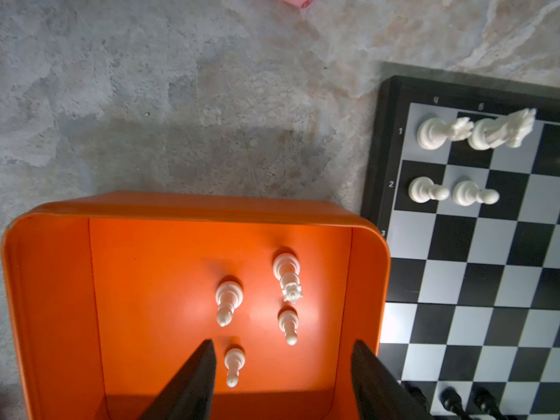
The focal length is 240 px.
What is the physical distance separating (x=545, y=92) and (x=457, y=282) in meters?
0.143

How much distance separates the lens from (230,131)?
161mm

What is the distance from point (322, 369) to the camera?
192 millimetres

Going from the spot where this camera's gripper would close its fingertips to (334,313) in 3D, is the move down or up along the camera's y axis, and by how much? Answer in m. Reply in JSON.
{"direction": "down", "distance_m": 0.023}

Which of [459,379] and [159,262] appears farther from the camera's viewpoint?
[459,379]

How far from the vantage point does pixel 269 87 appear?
158 mm

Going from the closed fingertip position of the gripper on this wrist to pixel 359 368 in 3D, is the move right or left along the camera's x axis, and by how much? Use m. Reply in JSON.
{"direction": "right", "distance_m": 0.028}

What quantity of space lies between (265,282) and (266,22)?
0.163m

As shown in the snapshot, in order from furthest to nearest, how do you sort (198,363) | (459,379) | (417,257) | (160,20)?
(459,379)
(417,257)
(160,20)
(198,363)

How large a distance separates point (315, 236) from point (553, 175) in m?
0.171

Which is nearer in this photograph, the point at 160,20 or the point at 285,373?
the point at 160,20

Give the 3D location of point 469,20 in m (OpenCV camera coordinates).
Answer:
(0.127, -0.118, 0.160)

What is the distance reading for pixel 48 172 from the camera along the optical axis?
0.514 ft

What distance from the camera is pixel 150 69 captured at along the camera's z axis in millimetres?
151

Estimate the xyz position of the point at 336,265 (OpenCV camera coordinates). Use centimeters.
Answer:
(4.3, 3.9, 17.8)

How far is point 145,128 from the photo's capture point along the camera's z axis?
0.156 metres

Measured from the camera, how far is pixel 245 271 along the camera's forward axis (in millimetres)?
174

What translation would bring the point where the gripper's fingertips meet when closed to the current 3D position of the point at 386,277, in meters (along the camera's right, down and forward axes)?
(0.055, -0.020, 0.028)

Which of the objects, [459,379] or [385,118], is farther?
[459,379]

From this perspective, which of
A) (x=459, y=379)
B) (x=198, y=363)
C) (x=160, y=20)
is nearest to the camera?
(x=198, y=363)

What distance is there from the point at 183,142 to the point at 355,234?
13.1 cm

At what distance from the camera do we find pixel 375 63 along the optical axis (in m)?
0.160

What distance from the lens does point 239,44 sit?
15.2 centimetres

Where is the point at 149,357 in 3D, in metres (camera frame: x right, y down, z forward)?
(-0.100, 0.106, 0.180)

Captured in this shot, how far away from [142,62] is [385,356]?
0.256 metres

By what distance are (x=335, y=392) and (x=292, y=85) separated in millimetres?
225

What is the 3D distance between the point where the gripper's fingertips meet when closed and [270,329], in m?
0.097
